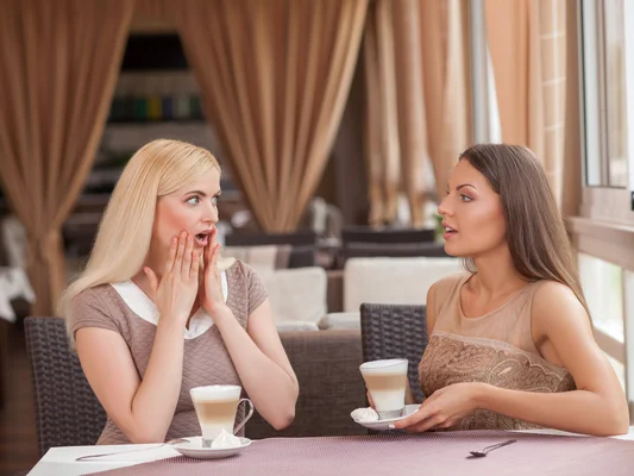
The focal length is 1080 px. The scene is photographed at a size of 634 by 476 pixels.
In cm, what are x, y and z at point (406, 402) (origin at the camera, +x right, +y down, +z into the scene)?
(19, 35, 232)

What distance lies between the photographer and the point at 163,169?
7.60ft

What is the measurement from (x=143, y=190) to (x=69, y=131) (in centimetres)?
641

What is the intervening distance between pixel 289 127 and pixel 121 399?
21.1 ft

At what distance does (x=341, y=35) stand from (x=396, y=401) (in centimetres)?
673

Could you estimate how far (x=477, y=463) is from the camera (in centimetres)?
168

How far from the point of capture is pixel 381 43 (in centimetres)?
1013

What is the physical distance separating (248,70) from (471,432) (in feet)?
22.6

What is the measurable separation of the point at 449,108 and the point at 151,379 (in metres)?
4.30

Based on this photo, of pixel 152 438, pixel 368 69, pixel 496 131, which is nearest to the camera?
pixel 152 438

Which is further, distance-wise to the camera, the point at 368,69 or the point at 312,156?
the point at 368,69

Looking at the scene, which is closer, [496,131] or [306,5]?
[496,131]

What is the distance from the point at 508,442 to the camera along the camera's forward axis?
1804 millimetres

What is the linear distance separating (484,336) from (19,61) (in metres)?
7.01

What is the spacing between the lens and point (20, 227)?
413 inches

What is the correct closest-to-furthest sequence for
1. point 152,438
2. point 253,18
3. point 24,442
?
point 152,438 < point 24,442 < point 253,18

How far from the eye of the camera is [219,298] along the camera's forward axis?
234 centimetres

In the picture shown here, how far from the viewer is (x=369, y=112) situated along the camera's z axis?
439 inches

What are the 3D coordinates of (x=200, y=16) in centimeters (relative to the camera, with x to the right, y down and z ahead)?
(-92, -175, 846)

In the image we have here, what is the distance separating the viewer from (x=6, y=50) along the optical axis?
8389 mm

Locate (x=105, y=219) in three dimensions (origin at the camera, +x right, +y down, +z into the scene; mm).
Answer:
(-469, -41, 2378)

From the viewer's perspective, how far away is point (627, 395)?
340cm

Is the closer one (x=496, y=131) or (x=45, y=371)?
(x=45, y=371)
